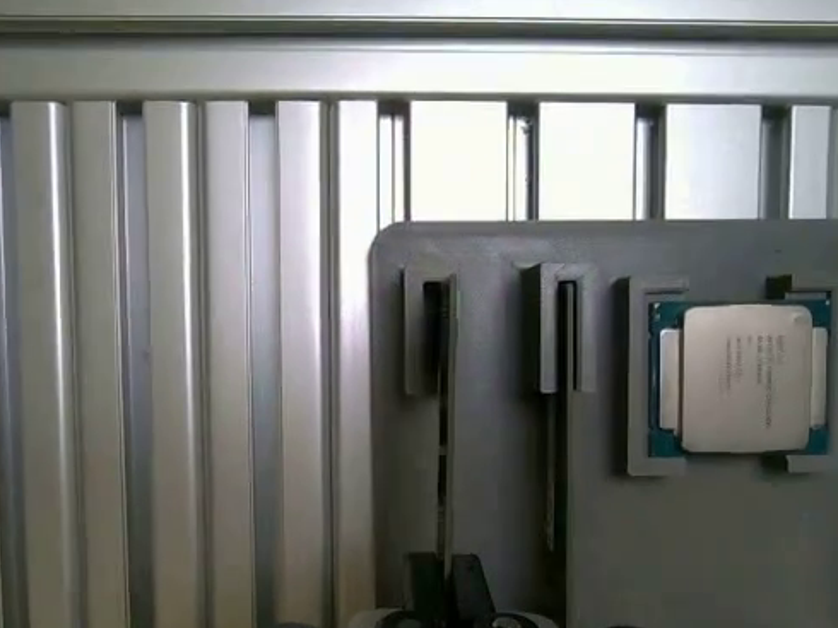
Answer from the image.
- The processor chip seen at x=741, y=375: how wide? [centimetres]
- 3.8 centimetres.
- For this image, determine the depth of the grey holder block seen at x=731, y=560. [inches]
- 8.1 inches.
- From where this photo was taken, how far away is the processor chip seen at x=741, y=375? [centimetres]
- 18.9 centimetres.
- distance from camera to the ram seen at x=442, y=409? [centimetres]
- 19.8 centimetres.
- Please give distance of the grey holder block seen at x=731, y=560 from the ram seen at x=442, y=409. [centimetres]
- 10.2 centimetres.
